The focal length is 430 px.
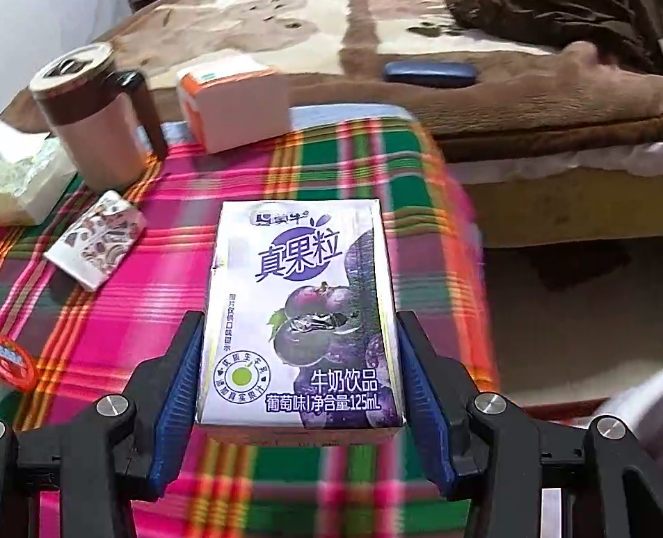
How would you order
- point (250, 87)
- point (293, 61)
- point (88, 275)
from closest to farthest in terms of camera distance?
point (88, 275)
point (250, 87)
point (293, 61)

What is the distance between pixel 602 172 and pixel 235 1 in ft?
3.576

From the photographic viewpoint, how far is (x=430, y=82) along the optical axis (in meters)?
0.582

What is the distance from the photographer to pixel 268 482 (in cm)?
19.4

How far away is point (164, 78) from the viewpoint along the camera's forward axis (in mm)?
688

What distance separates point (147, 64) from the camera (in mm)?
754

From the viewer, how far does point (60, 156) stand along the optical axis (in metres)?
0.373

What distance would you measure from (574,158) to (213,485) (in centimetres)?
56.0

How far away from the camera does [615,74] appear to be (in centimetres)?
51.6

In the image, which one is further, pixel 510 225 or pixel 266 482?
pixel 510 225

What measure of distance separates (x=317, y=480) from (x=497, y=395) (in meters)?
0.141

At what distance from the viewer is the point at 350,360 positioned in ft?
0.335

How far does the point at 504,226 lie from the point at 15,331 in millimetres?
602

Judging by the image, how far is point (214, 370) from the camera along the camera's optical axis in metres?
0.099

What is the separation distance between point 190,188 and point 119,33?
899 mm

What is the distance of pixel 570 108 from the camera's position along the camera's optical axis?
47.9cm

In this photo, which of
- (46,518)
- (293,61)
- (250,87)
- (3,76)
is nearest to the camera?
(46,518)

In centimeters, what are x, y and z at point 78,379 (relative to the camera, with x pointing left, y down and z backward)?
(16.0, 7.6, -23.8)

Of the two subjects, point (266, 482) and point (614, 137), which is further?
point (614, 137)

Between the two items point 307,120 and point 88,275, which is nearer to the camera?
point 88,275

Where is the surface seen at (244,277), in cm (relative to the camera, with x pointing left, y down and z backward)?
(2.3, 0.2, -11.4)

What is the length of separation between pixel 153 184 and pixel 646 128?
0.648 meters

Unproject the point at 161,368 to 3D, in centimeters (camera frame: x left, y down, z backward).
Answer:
(3.7, 2.3, -8.9)
